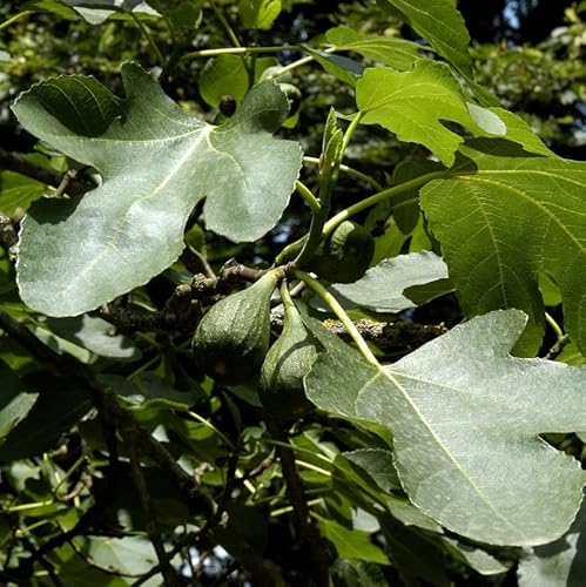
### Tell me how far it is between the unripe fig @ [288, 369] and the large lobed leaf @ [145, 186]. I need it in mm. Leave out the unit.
99

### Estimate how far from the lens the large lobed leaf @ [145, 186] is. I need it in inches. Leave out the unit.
25.7

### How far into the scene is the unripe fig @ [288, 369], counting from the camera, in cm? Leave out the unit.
63.3

